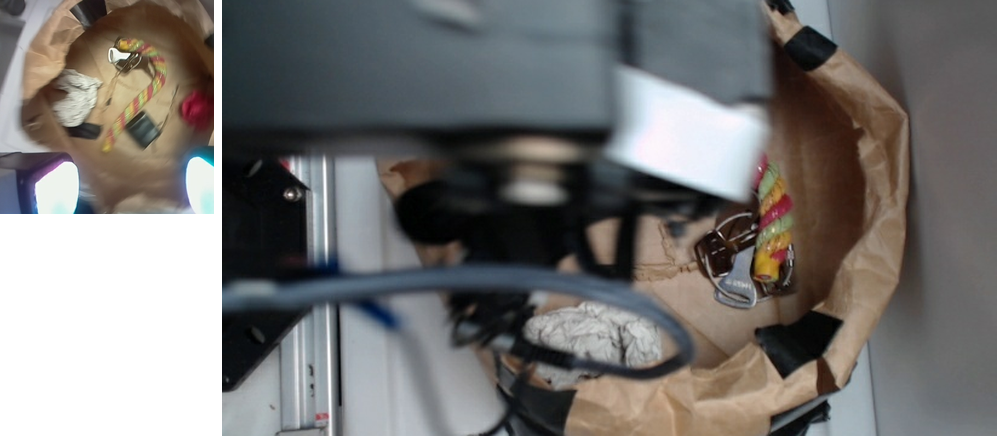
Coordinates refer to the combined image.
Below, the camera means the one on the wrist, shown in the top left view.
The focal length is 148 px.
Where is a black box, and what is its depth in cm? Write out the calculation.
Position in the image: (143, 129)
Endpoints: (133, 118), (152, 140)
Size in the image = sqrt((152 - 133)**2 + (140 - 118)**2) = 29 px
Physical size ~ 4.6 cm
Distance = focal length * physical size / size in the image = 148 * 4.6 / 29 = 23.5 cm
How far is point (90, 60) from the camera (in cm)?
23.4
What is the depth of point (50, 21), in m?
0.129
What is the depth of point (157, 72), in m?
0.236
